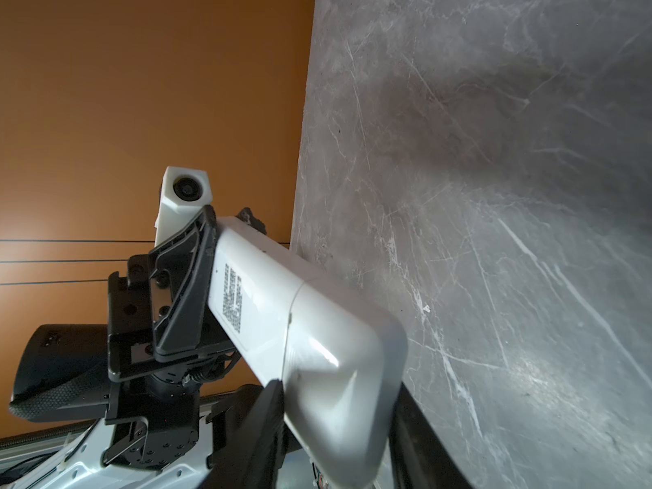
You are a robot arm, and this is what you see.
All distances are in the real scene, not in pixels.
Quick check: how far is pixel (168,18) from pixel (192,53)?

2.1 inches

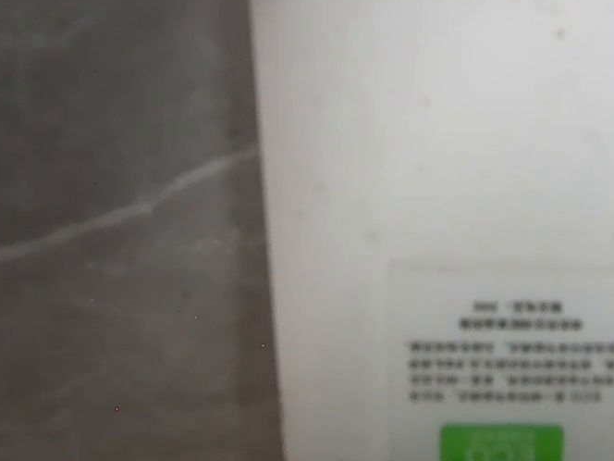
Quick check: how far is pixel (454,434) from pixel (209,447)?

1.9 inches

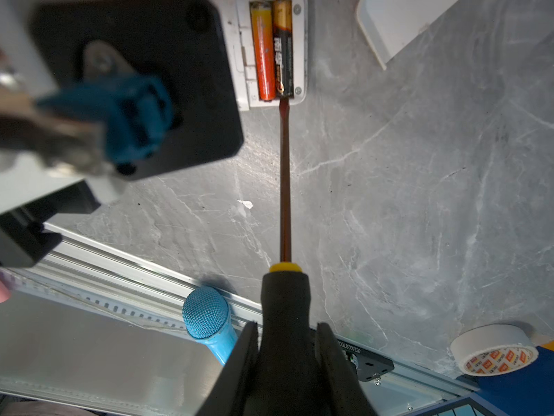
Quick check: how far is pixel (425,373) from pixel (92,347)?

21.5 inches

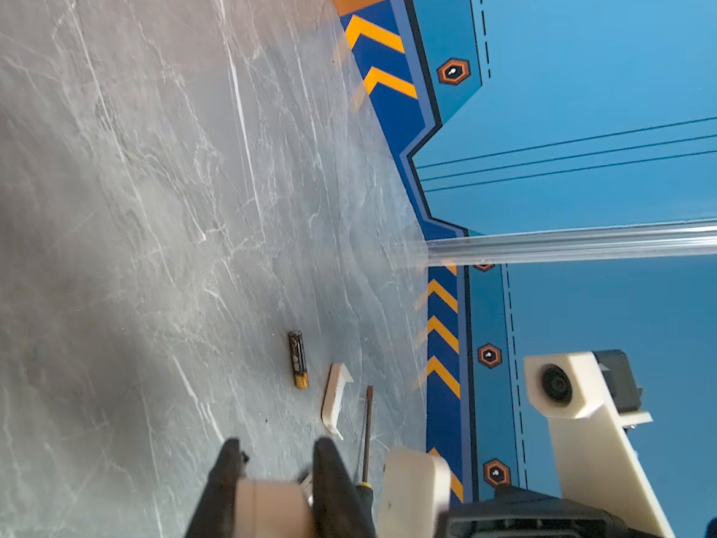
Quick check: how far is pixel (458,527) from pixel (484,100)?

22.8 inches

